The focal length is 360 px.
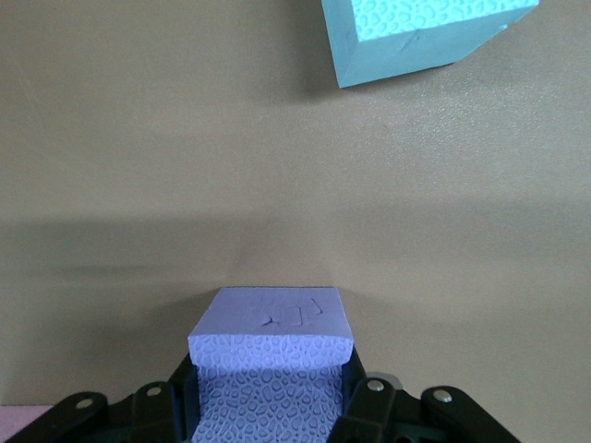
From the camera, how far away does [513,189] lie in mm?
180

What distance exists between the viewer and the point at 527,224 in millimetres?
182

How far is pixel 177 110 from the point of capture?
0.577 feet

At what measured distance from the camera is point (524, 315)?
0.19 metres

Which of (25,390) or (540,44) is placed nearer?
(540,44)

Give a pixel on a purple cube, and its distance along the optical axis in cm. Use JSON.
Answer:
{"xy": [270, 365], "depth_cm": 12.5}

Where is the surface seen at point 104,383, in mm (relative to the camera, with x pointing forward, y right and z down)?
(193, -105, 88)

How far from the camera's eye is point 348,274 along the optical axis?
0.18 meters

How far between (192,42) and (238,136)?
0.05m

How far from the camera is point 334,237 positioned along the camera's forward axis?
0.18 m

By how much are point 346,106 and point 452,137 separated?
0.180 feet

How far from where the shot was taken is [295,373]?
0.413 ft

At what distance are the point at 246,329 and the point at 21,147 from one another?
15.1 centimetres

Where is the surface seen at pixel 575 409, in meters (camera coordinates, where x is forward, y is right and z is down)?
(0.194, 0.152, 0.102)

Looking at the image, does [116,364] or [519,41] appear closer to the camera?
[519,41]

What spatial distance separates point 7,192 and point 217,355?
0.15 metres

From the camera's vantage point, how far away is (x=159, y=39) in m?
0.17

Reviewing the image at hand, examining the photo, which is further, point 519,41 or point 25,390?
point 25,390
